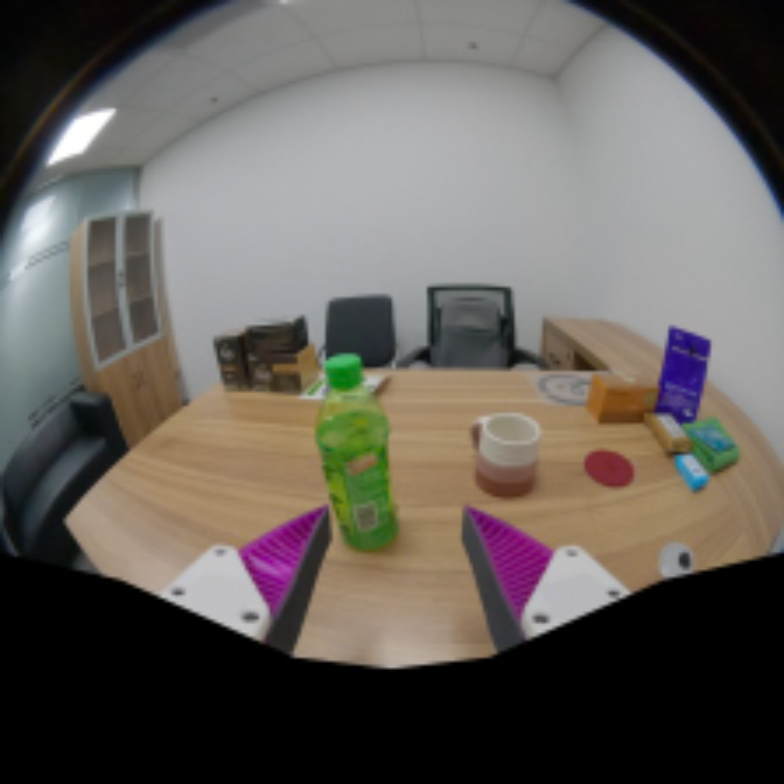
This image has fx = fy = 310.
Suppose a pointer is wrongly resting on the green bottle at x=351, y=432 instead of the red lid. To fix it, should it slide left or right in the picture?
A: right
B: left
A
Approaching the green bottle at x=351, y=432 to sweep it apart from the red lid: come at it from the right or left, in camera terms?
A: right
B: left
A
